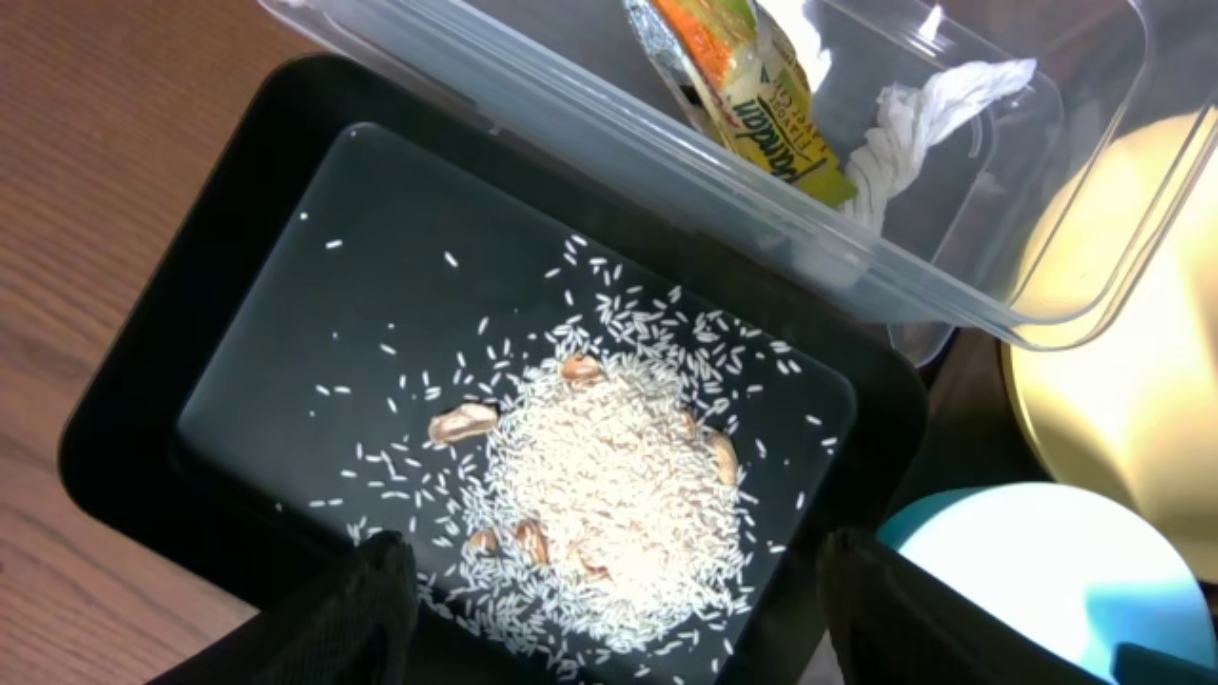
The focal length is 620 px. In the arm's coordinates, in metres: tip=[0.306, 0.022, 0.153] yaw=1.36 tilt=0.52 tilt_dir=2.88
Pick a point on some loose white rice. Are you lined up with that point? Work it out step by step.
Loose white rice: pixel (609, 478)
Going straight down, the gripper lands at: (600, 452)
Error right in the image ≈ 0.003 m
Error up in the image ≈ -0.011 m
Image right, in the arm's axes = (cos(yaw), sin(yaw)) = (cos(1.36), sin(1.36)) = (0.209, 0.978)
Image up, in the arm's axes = (-sin(yaw), cos(yaw)) = (-0.978, 0.209)
Move = error right * image right + error up * image up = 0.003 * (0.209, 0.978) + (-0.011) * (-0.978, 0.209) = (0.011, 0.001) m
Target = tip + move = (0.306, 0.022) + (0.011, 0.001) = (0.317, 0.023) m
Length of the move = sqrt(0.011^2 + 0.001^2) = 0.011 m
Lined up (within 0.02 m)? 0.011 < 0.02, so yes
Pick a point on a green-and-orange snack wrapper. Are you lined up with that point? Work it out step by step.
Green-and-orange snack wrapper: pixel (762, 96)
Going straight down, the gripper lands at: (600, 452)
Error right in the image ≈ 0.061 m
Error up in the image ≈ 0.139 m
Image right, in the arm's axes = (cos(yaw), sin(yaw)) = (cos(1.36), sin(1.36)) = (0.209, 0.978)
Image up, in the arm's axes = (-sin(yaw), cos(yaw)) = (-0.978, 0.209)
Move = error right * image right + error up * image up = 0.061 * (0.209, 0.978) + 0.139 * (-0.978, 0.209) = (-0.123, 0.089) m
Target = tip + move = (0.306, 0.022) + (-0.123, 0.089) = (0.183, 0.111) m
Length of the move = sqrt((-0.123)^2 + 0.089^2) = 0.152 m
Lined up (within 0.02 m)? 0.152 >= 0.02, so no
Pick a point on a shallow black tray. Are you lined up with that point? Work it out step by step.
Shallow black tray: pixel (250, 362)
Going straight down, the gripper lands at: (600, 452)
Error right in the image ≈ -0.148 m
Error up in the image ≈ 0.035 m
Image right, in the arm's axes = (cos(yaw), sin(yaw)) = (cos(1.36), sin(1.36)) = (0.209, 0.978)
Image up, in the arm's axes = (-sin(yaw), cos(yaw)) = (-0.978, 0.209)
Move = error right * image right + error up * image up = -0.148 * (0.209, 0.978) + 0.035 * (-0.978, 0.209) = (-0.065, -0.137) m
Target = tip + move = (0.306, 0.022) + (-0.065, -0.137) = (0.241, -0.115) m
Length of the move = sqrt((-0.065)^2 + (-0.137)^2) = 0.152 m
Lined up (within 0.02 m)? 0.152 >= 0.02, so no
